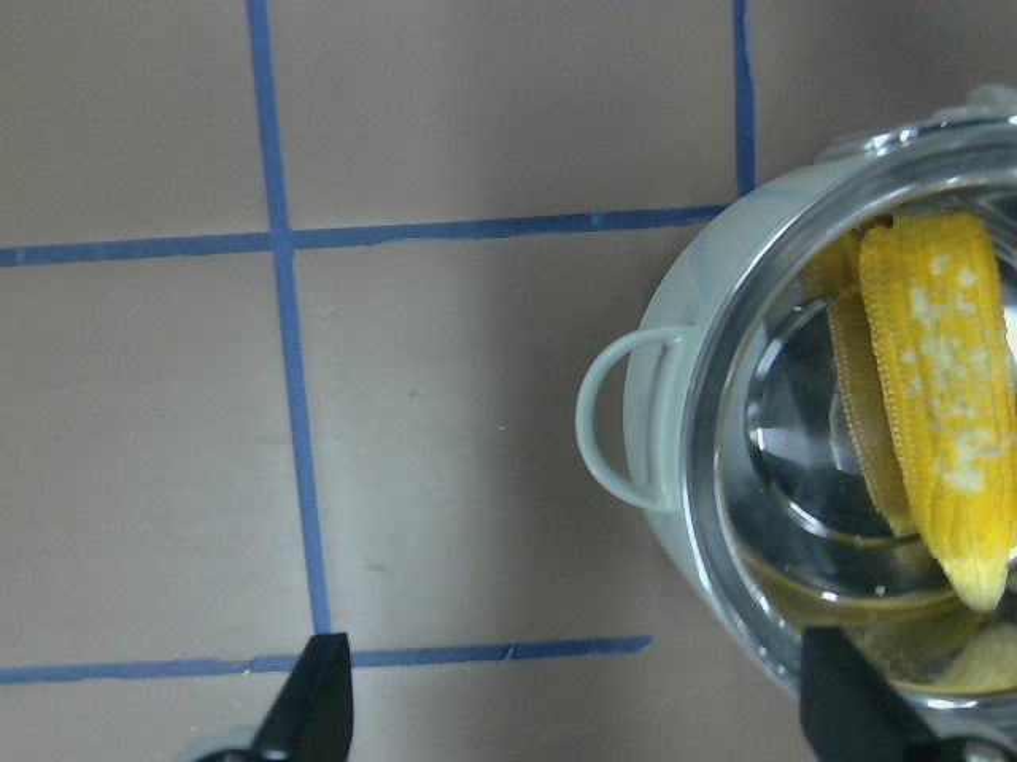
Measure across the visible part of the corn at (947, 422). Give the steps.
Real size ≈ 18.5 cm
Edges: (921, 216), (971, 607)
Apparent size = √((971 - 921)² + (607 - 216)²) = 394 px
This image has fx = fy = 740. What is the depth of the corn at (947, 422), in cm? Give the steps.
Depth = focal length × real size / apparent size = 740 × 18.5 / 394 = 34.7 cm
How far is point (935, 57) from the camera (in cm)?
37.9
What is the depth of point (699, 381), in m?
0.278
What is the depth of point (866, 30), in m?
0.378
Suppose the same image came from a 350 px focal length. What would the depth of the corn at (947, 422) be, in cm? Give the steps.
Depth = focal length × real size / apparent size = 350 × 18.5 / 394 = 16.4 cm
